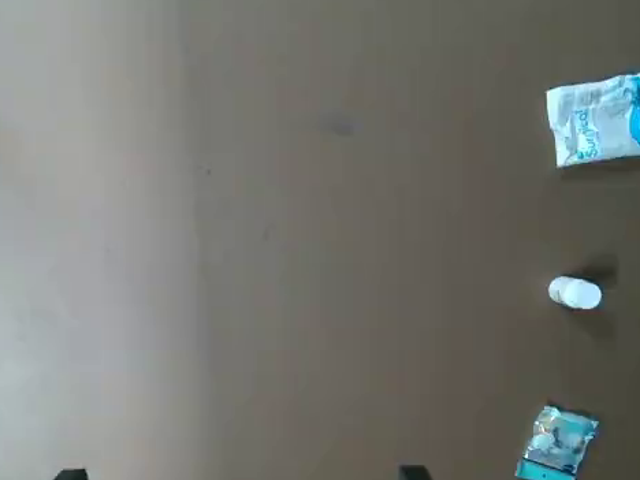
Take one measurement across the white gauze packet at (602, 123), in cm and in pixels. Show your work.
Actual size ≈ 8.7 cm
Edges: (596, 82), (607, 158)
Size in pixels = √((607 − 596)² + (158 − 82)²) = 77 px
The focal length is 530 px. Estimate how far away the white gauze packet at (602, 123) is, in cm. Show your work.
Depth = focal length × actual size ÷ size in pixels = 530 × 8.7 ÷ 77 = 59.9 cm
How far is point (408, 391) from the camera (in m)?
0.656
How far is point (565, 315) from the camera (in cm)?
64.2
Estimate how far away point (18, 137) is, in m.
0.624
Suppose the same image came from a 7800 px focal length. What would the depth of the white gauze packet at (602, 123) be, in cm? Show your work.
Depth = focal length × actual size ÷ size in pixels = 7800 × 8.7 ÷ 77 = 881.3 cm
